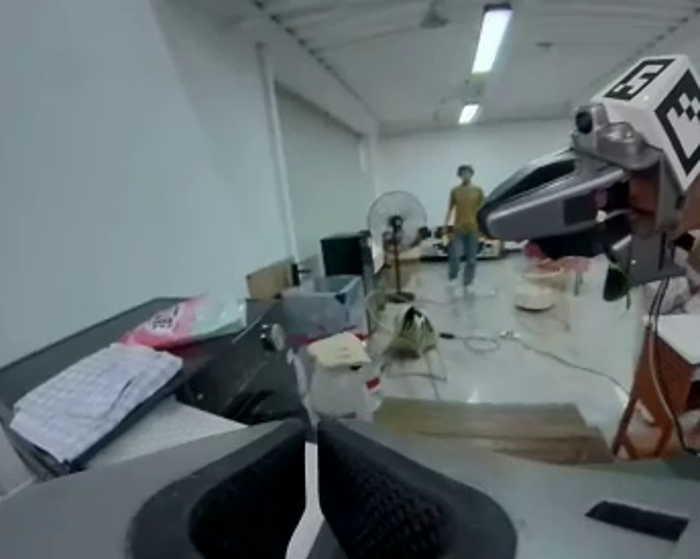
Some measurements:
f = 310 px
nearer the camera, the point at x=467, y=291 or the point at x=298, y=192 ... the point at x=298, y=192
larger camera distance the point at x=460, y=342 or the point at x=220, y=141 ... the point at x=460, y=342
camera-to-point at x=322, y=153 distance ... 11.5 feet
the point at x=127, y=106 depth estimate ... 3.3 feet
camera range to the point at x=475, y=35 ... 8.1 feet
